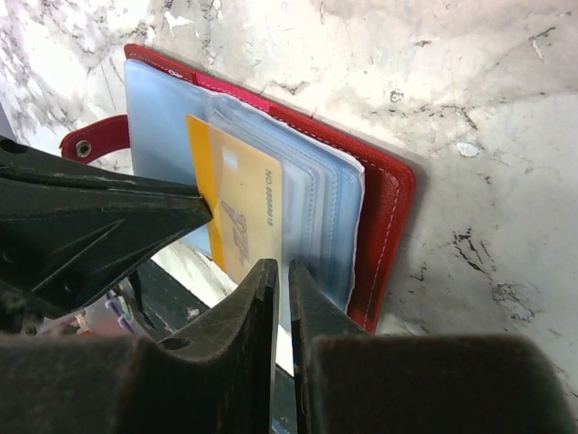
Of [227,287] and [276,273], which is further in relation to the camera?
[227,287]

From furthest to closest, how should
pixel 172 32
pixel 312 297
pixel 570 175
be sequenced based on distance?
pixel 172 32
pixel 312 297
pixel 570 175

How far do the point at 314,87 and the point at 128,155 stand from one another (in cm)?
18.2

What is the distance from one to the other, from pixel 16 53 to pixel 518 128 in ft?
1.425

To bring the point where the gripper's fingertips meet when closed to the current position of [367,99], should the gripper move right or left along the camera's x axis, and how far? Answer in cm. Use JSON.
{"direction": "right", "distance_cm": 2.4}

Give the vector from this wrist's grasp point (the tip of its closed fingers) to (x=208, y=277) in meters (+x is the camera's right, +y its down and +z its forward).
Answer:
(-0.049, 0.018, 0.099)

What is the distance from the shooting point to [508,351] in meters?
0.032

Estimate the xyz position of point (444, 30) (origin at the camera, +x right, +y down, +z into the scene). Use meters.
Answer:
(0.036, -0.043, 0.088)

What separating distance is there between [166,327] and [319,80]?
29.5 centimetres

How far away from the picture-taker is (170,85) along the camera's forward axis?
16.6 cm

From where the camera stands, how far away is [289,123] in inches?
5.27

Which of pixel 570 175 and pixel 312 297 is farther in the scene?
pixel 312 297

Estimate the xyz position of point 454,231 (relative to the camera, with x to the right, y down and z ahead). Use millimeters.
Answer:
(46, 4, 107)

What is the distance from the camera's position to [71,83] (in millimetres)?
287

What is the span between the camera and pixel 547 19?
7.4cm

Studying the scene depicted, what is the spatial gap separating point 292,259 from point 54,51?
0.259 m

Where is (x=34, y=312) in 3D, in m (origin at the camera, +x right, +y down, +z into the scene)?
(-0.112, 0.042, 0.173)

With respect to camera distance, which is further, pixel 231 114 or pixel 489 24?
pixel 231 114

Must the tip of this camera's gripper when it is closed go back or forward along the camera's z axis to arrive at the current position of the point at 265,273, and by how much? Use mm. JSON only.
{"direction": "back", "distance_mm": 23}

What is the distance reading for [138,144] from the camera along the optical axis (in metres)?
0.198

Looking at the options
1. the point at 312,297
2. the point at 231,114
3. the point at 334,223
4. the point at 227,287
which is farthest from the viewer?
the point at 227,287

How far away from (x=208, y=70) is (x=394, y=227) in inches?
3.94

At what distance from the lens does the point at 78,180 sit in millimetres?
160

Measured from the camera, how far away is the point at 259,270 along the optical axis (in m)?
0.130

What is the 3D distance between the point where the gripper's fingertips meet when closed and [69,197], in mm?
87

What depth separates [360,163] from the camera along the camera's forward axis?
0.116 meters
